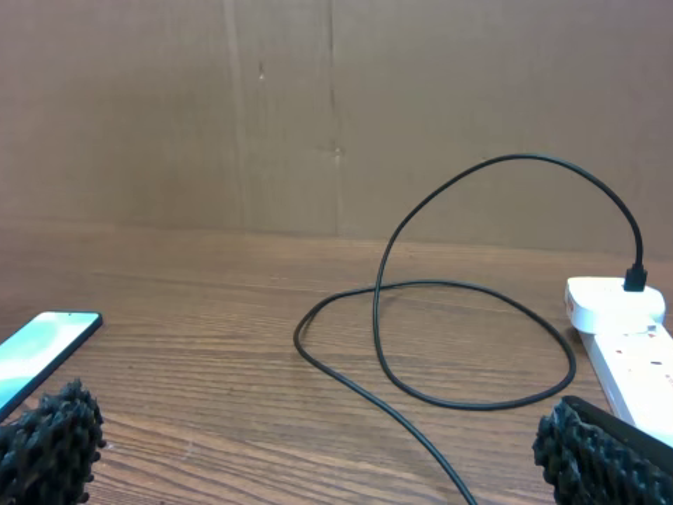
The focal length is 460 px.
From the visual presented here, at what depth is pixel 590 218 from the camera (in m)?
0.572

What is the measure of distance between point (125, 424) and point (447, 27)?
527 mm

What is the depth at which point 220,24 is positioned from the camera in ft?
1.955

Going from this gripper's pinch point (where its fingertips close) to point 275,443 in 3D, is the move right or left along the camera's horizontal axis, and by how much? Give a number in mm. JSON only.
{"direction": "left", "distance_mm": 42}

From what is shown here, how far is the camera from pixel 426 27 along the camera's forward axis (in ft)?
1.761

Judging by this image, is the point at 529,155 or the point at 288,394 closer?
the point at 288,394

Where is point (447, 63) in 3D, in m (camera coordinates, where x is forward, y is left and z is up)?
(0.546, -0.134, 0.227)

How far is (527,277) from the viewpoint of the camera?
0.532 m

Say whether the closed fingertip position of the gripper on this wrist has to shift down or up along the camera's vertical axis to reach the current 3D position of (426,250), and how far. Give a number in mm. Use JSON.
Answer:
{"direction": "up", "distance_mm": 37}

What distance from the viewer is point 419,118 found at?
57.9cm

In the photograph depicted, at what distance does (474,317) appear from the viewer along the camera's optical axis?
1.510 feet

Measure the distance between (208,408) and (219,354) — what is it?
0.233 ft

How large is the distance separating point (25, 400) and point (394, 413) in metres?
0.306

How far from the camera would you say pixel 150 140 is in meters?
0.689

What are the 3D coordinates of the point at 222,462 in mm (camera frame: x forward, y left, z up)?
(313, 79, -145)

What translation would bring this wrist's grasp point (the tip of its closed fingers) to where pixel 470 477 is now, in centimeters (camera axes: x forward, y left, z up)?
(19.9, -8.8, -11.1)

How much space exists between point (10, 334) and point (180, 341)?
0.617 feet

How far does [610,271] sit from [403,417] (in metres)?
0.356

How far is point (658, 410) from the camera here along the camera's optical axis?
30.6cm

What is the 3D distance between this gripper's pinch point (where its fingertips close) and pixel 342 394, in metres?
0.285

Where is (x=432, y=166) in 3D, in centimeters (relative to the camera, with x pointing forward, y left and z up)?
(59.7, -12.6, 11.3)

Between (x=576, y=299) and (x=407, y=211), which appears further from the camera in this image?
(x=407, y=211)

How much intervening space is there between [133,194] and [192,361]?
42.4cm

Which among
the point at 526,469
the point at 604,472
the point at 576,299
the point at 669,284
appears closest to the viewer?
the point at 604,472

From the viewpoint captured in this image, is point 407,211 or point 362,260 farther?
point 407,211

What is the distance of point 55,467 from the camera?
0.078 metres

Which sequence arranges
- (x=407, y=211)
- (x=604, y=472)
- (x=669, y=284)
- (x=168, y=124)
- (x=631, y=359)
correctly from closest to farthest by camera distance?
(x=604, y=472) < (x=631, y=359) < (x=669, y=284) < (x=407, y=211) < (x=168, y=124)
